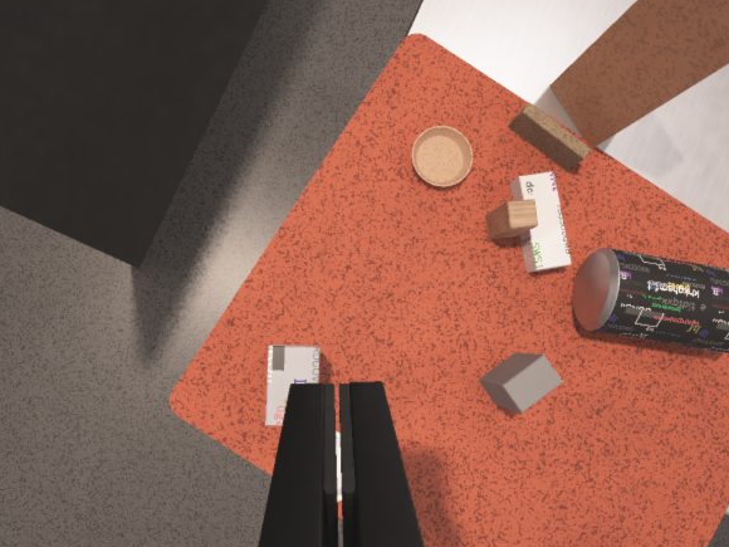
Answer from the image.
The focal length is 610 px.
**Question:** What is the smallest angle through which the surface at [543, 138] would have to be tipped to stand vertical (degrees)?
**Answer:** 0°.

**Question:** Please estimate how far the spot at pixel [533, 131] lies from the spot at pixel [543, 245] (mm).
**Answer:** 94 millimeters.

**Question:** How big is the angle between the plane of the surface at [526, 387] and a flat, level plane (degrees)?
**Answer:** 0°.

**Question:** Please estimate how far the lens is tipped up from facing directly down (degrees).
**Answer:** 9°.

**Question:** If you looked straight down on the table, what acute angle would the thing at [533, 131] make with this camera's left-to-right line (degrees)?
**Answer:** 37°.

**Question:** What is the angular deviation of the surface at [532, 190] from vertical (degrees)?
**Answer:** 90°.

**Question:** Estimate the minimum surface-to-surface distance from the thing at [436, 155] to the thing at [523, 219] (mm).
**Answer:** 35 millimeters.

